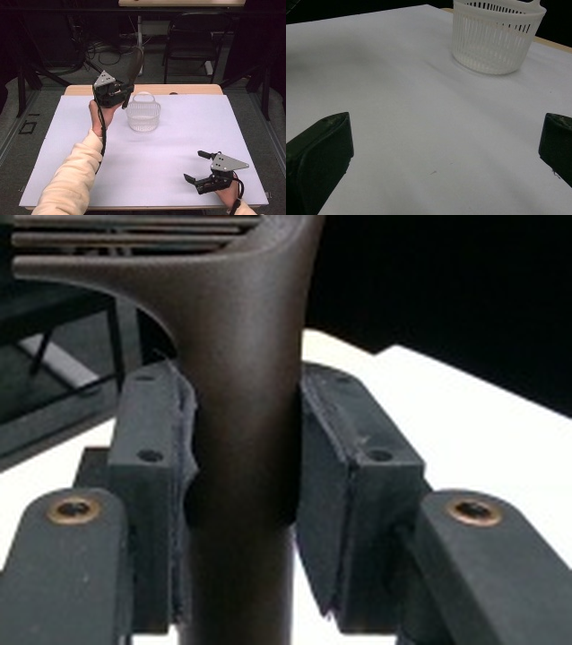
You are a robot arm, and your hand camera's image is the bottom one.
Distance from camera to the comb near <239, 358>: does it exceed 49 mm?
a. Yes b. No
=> a.
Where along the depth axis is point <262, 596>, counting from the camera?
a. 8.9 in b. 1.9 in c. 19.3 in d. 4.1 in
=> d.
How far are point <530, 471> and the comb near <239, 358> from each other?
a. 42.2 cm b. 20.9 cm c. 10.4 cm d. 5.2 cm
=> a.
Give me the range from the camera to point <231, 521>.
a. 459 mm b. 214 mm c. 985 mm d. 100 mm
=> d.
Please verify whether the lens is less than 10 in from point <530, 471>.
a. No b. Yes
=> a.
